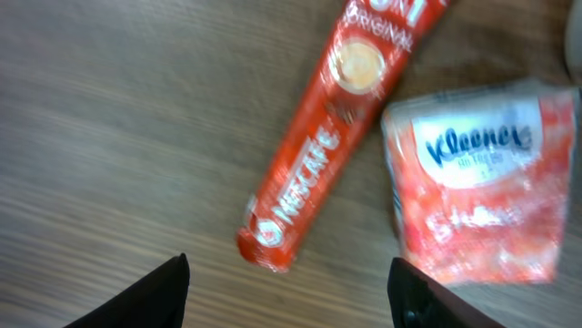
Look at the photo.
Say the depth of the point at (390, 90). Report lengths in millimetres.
117 millimetres

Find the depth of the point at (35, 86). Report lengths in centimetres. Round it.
14 centimetres

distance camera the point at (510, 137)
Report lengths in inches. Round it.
4 inches

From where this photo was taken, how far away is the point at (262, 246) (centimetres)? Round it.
14 centimetres

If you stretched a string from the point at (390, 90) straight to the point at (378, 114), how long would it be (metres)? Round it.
0.01 metres

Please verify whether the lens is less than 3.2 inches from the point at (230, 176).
no

